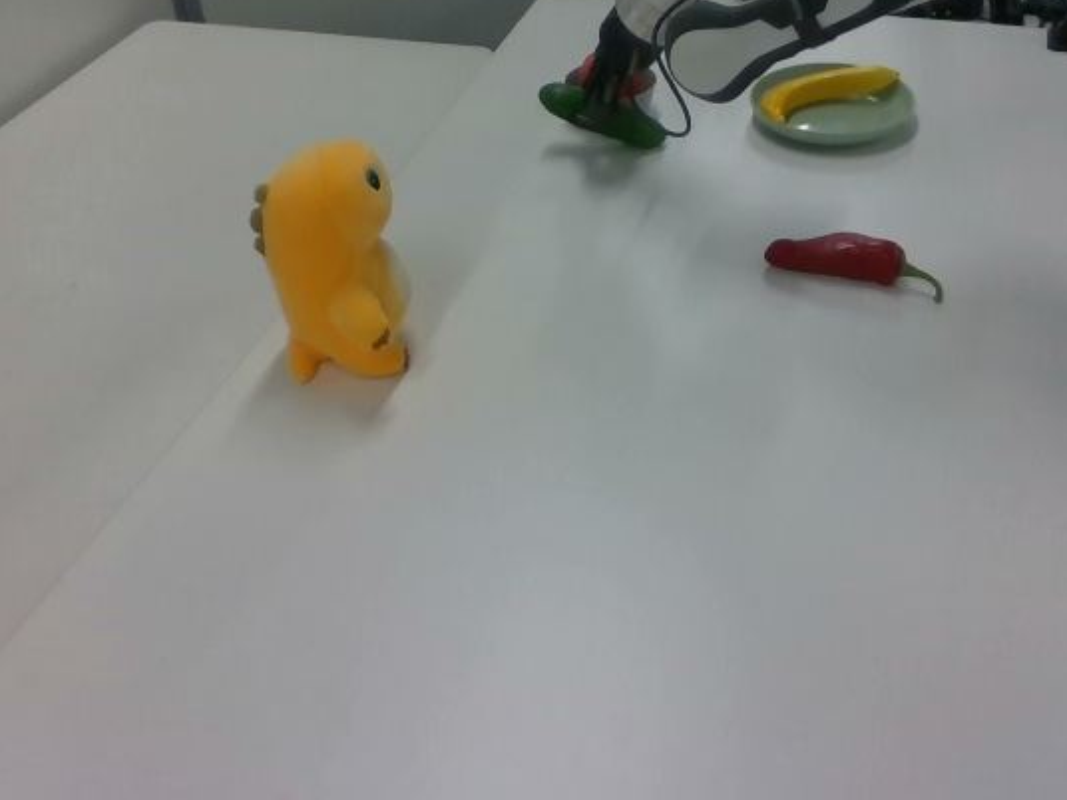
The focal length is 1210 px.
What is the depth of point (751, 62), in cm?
115.0
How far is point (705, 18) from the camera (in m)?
1.156
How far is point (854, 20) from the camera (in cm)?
107.9
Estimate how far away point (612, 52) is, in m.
1.353
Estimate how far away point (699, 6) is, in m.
1.175
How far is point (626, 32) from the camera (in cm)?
132.4
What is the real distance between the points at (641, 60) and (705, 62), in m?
0.194
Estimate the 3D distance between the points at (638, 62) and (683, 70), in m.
0.175
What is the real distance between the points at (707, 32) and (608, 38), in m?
0.212
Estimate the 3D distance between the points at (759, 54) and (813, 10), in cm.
6.9
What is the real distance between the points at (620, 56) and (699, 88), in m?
0.184
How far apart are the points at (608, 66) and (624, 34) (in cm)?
5.7
